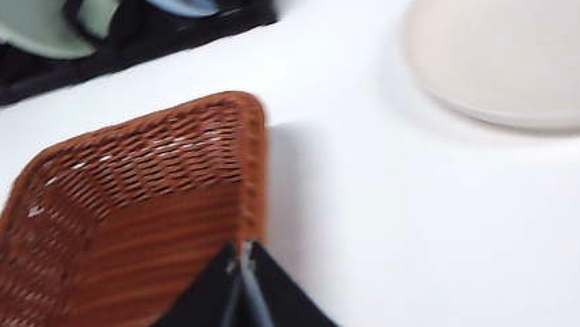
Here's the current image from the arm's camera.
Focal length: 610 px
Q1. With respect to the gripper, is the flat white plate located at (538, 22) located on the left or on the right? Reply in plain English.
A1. Right for the flat white plate located at (538, 22).

